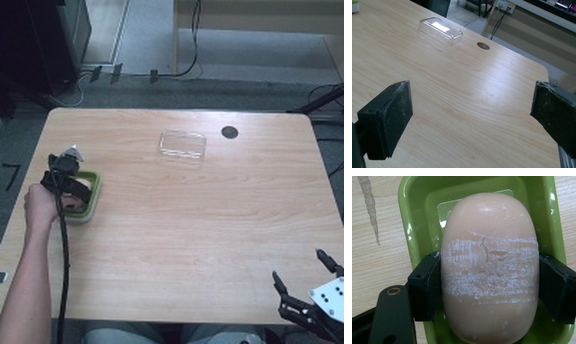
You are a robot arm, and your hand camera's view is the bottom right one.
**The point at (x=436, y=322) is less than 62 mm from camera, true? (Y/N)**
N

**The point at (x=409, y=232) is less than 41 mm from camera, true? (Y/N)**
N

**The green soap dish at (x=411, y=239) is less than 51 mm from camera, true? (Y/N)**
N

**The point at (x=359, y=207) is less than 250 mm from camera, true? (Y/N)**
Y

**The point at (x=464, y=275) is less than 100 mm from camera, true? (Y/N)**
Y

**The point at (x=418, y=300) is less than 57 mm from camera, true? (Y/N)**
N

